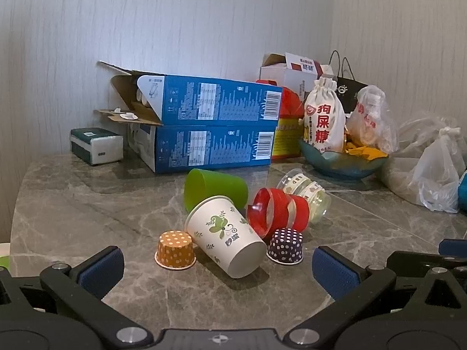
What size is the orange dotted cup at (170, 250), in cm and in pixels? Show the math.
Real size ≈ 4.1 cm
Endpoints: (157, 250), (193, 250)
Size in the image = 193 − 157 = 36 px
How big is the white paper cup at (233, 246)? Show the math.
Real size ≈ 9.7 cm
Endpoints: (198, 204), (253, 270)
Size in the image = √((253 − 198)² + (270 − 204)²) = 86 px
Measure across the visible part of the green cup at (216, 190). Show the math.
Real size ≈ 9.9 cm
Endpoints: (184, 190), (247, 190)
Size in the image = 247 − 184 = 63 px
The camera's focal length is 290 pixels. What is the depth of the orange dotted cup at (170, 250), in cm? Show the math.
Depth = focal length × real size / size in the image = 290 × 4.1 / 36 = 33.0 cm
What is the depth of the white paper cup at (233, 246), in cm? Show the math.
Depth = focal length × real size / size in the image = 290 × 9.7 / 86 = 32.7 cm
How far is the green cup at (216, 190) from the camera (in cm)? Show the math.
Depth = focal length × real size / size in the image = 290 × 9.9 / 63 = 45.6 cm
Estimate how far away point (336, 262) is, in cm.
11.5
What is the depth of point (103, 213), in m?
0.42
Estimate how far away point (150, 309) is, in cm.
25.6
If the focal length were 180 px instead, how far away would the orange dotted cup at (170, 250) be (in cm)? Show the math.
Depth = focal length × real size / size in the image = 180 × 4.1 / 36 = 20.5 cm
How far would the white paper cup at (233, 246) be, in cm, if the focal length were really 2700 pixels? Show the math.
Depth = focal length × real size / size in the image = 2700 × 9.7 / 86 = 304.5 cm
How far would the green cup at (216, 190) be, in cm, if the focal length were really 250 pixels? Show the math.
Depth = focal length × real size / size in the image = 250 × 9.9 / 63 = 39.3 cm
